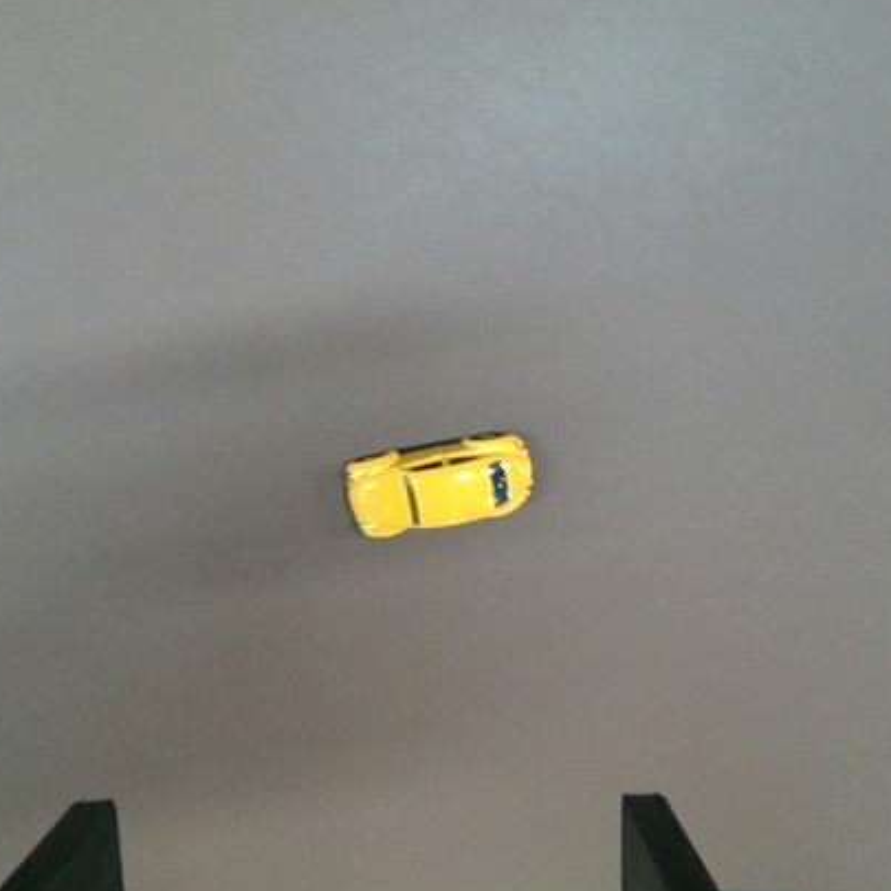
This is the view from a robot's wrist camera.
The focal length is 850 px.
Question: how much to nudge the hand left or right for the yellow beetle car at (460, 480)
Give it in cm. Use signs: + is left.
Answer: -3.1

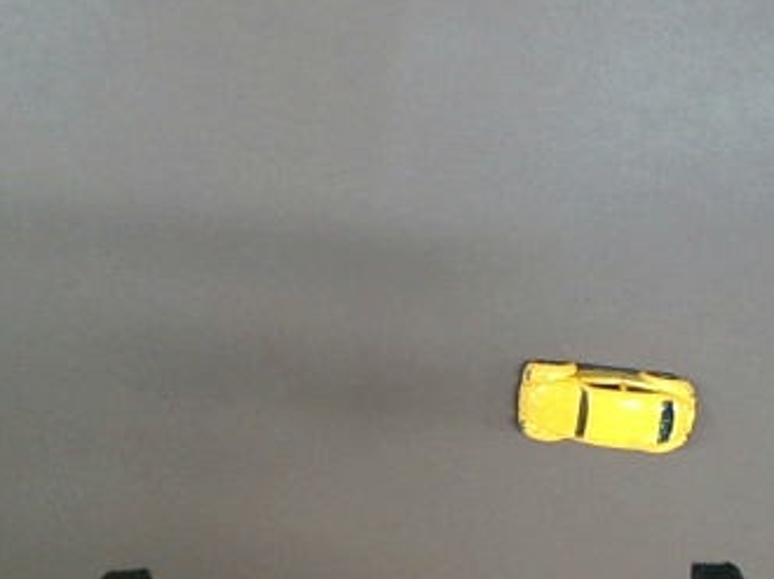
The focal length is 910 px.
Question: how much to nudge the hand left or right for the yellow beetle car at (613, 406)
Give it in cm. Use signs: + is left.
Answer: -9.0

